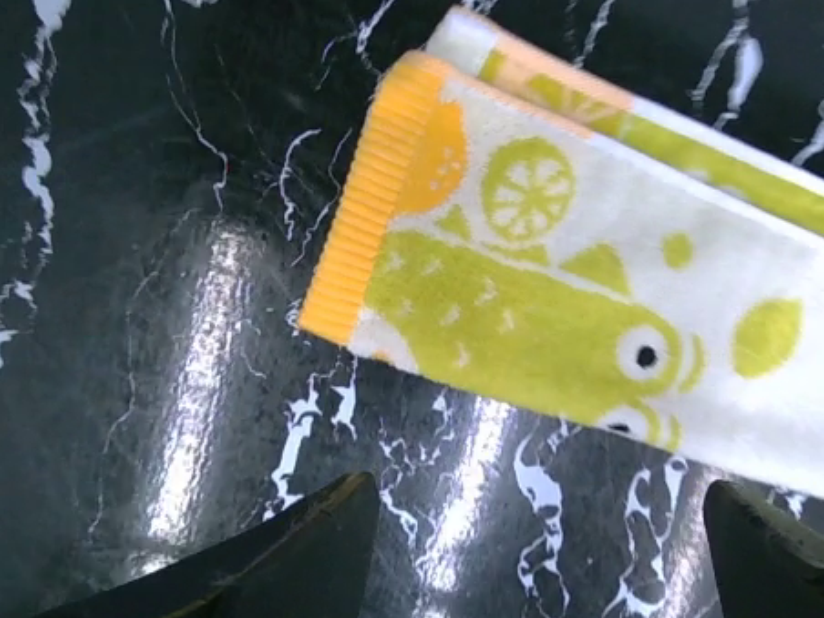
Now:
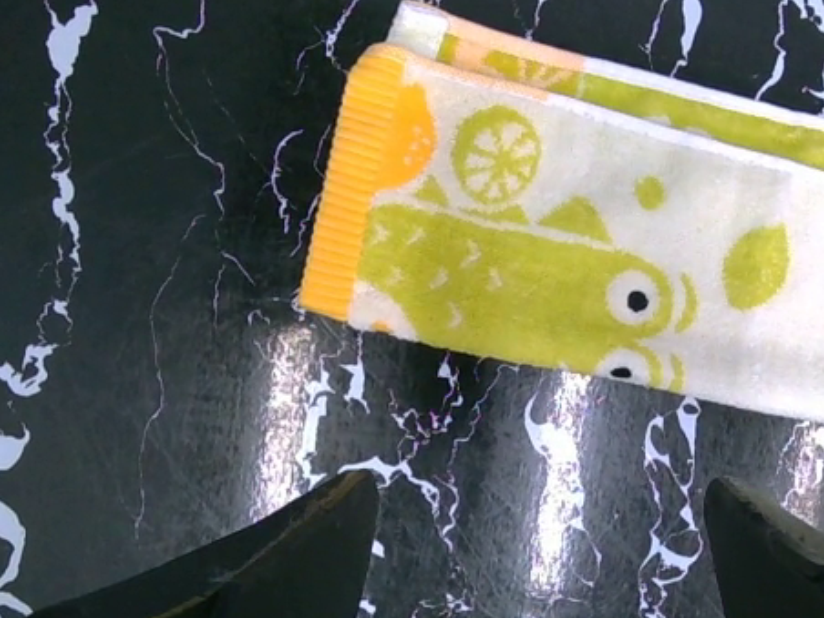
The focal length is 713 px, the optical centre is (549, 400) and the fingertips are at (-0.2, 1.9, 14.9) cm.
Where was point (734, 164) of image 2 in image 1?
[764, 231]
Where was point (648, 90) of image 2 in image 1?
[691, 141]
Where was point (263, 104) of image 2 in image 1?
[279, 95]
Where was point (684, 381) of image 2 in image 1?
[679, 443]
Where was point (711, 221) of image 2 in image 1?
[732, 286]
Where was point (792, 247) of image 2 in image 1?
[804, 321]
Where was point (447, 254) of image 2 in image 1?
[462, 290]
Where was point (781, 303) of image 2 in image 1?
[783, 375]
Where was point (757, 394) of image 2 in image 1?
[746, 461]
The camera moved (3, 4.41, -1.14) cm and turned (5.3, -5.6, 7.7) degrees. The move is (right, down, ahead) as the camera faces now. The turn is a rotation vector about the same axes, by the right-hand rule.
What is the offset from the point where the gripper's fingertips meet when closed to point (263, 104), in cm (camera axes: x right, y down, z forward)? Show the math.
Same point in image 1: (279, 95)
Lens distortion: small
Corrected for the turn = (279, 95) rotated by (-5.3, 5.6, -7.7) degrees = (332, 210)
Shift in y = 210 - 104 = 106 px
Pixels from centre = 210 - 400 = -190 px
Depth = (focal length · move down - pixels from centre · move ahead) / shift = (713 · 4.41 - (-190) · (-1.14)) / 106 = (3144.33 - 216.6) / 106 = 2927.73 / 106 = 27.6 cm
Right of the camera ≈ -11.2 cm
Down from the camera ≈ -11.5 cm
From the fingertips = (right, down, depth) - fingertips = (-11.2, -11.5, 27.6) - (-0.2, 1.9, 14.9) = (-11.0, -13.4, 12.7) cm
Between the fingers? no
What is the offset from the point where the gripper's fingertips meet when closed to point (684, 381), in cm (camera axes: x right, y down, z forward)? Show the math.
Same point in image 1: (679, 443)
Lens distortion: small
Corrected for the turn = (679, 443) rotated by (-5.3, 5.6, -7.7) degrees = (763, 488)
Shift in y = 488 - 381 = 107 px
Pixels from centre = 488 - 400 = 88 px
Depth = (focal length · move down - pixels from centre · move ahead) / shift = (713 · 4.41 - 88 · (-1.14)) / 107 = (3144.33 - (-100.32)) / 107 = 3244.65 / 107 = 30.3 cm
Right of the camera = (x - centre x) · depth / focal length = (684 - 549) · 30.3 / 713 = 5.7 cm
Down from the camera = (y - centre y) · depth / focal length = (381 - 400) · 30.3 / 713 = -0.8 cm
From the fingertips = (right, down, depth) - fingertips = (5.7, -0.8, 30.3) - (-0.2, 1.9, 14.9) = (5.9, -2.7, 15.4) cm
Between the fingers? no
